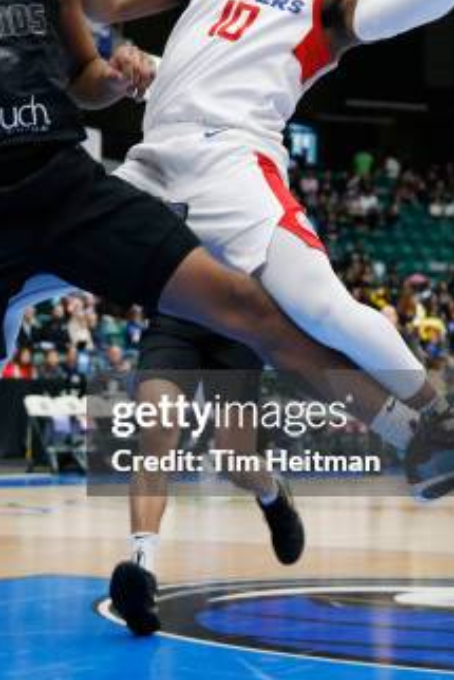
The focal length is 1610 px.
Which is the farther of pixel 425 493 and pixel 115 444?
pixel 115 444

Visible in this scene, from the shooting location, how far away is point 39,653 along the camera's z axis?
546 cm

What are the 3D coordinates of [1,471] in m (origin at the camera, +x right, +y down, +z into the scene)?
(-2.32, 1.35, 16.63)

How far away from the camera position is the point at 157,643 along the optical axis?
5694mm

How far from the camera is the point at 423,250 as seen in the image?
28341 millimetres

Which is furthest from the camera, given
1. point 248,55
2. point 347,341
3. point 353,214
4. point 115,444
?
point 353,214

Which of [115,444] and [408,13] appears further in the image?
[115,444]

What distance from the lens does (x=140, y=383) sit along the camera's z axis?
6.11 meters

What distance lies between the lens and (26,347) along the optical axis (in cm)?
1754

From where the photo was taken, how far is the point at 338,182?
1195 inches

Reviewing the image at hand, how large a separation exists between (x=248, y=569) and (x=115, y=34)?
63.5 ft

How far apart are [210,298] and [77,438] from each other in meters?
13.3

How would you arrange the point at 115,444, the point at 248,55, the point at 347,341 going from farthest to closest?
the point at 115,444
the point at 248,55
the point at 347,341

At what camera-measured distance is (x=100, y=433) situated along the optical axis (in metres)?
17.2

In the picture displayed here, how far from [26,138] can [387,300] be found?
20.9m

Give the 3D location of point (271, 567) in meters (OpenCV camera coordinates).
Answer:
(0.23, 1.16, 8.36)

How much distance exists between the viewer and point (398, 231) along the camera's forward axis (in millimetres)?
28851

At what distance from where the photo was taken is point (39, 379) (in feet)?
55.1

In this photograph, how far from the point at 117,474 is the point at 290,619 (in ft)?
35.6

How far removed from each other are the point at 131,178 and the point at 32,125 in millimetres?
997

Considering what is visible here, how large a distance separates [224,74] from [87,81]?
0.88 metres

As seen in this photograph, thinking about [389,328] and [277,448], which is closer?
[389,328]

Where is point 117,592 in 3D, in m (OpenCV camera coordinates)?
(-0.39, 0.89, 5.75)
